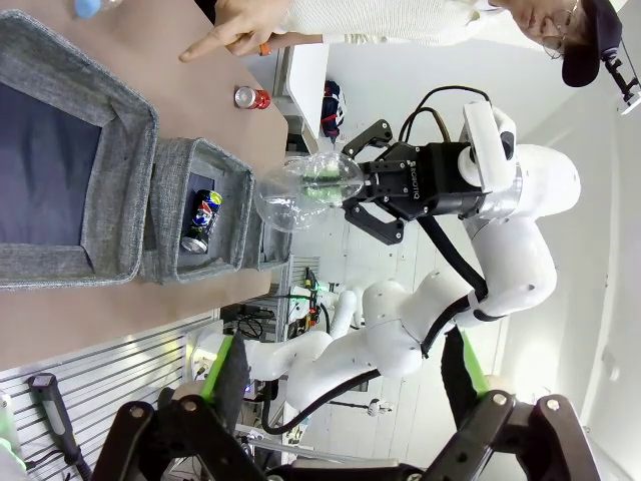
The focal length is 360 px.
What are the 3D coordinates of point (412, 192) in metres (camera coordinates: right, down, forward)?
(0.088, -0.053, 0.357)

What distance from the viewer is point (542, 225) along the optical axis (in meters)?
2.67

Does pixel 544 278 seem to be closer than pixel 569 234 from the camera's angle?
Yes

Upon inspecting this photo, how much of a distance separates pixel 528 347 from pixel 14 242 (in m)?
3.31

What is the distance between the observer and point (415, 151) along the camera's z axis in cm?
35.6

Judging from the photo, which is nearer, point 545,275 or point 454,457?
point 454,457

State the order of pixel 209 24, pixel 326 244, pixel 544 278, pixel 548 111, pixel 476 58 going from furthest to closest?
1. pixel 326 244
2. pixel 548 111
3. pixel 476 58
4. pixel 209 24
5. pixel 544 278

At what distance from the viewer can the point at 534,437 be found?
3.35 inches

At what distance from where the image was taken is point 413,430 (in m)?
3.27

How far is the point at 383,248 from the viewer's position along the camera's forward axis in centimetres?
358.7

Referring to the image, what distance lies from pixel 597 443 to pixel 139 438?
7.858 ft

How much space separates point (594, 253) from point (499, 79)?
4.440 feet

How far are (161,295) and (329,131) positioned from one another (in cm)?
239.5

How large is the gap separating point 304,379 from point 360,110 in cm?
290.7

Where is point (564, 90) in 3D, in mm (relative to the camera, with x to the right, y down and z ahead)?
(1708, -1108, 2029)

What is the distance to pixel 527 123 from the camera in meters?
2.74

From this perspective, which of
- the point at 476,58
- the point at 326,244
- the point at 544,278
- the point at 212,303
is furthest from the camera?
the point at 326,244

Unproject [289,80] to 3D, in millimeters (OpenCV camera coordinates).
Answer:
(-127, -594, 1213)

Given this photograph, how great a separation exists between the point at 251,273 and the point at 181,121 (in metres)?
0.54

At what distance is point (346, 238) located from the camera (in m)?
3.64

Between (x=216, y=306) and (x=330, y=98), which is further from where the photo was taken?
(x=330, y=98)

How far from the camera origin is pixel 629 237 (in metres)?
1.50

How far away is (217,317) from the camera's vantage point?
1150mm
